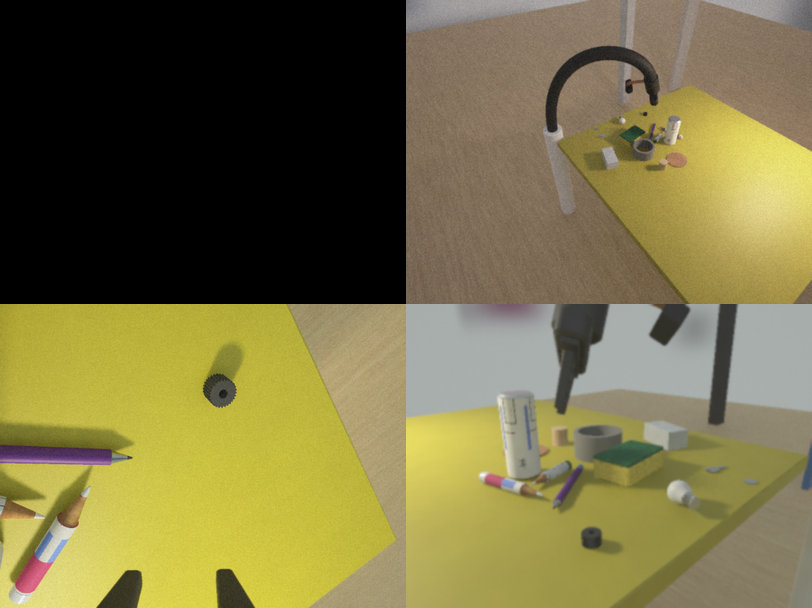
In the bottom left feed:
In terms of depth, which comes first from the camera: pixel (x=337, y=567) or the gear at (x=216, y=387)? the gear at (x=216, y=387)
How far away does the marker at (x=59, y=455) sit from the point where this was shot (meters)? around 0.213 m
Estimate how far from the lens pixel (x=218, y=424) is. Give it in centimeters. around 26.0 cm
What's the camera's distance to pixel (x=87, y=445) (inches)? around 9.0 in
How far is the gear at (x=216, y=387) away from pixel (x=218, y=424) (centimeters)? around 4.2 cm
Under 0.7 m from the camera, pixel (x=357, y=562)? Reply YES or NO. YES
